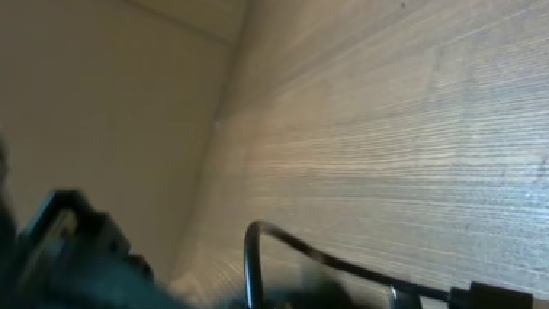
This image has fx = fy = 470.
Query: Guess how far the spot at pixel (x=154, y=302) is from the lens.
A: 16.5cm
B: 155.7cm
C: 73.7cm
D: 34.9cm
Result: A
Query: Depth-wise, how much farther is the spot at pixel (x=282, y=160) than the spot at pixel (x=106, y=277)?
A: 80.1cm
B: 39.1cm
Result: B
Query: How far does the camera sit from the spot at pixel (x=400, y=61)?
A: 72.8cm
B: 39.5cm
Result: B
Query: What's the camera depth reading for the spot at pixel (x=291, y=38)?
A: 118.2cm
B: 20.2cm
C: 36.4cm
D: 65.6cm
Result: D
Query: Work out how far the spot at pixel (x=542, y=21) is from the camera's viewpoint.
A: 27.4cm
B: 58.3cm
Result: A
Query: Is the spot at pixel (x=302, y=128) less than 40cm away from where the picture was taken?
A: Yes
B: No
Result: B
